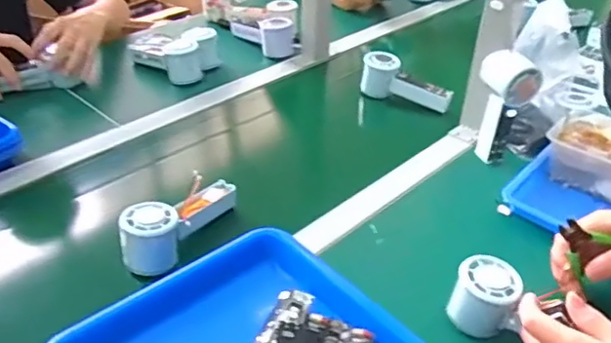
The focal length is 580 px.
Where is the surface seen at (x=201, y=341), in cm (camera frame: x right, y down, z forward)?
(-11.4, 18.7, 63.4)

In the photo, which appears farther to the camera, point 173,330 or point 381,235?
point 381,235

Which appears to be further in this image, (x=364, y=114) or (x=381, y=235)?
(x=364, y=114)

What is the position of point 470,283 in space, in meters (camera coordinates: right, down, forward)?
(0.153, 0.103, 0.533)

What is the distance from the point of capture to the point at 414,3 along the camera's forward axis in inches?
51.92

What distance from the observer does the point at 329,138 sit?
127.0 centimetres

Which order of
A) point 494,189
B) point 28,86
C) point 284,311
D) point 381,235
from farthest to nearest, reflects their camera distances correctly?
point 28,86 → point 494,189 → point 381,235 → point 284,311

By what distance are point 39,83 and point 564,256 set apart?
79.2 centimetres

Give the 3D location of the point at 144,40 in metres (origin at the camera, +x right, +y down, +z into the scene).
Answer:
(-0.281, -0.229, 1.008)

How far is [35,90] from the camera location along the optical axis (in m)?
0.911

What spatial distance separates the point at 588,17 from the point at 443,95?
53.3cm

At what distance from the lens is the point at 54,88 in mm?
926

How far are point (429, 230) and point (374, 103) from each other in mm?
331

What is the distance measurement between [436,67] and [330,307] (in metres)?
1.466

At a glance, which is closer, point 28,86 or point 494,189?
point 494,189

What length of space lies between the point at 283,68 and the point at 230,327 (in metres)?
0.498

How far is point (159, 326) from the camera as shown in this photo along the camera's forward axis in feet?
1.931

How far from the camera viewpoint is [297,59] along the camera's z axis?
101.9cm

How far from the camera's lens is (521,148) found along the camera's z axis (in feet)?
2.639

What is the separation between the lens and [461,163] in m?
0.786

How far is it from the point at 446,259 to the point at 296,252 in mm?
204

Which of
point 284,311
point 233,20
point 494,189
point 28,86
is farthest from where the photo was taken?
point 233,20

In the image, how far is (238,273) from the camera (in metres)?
0.690
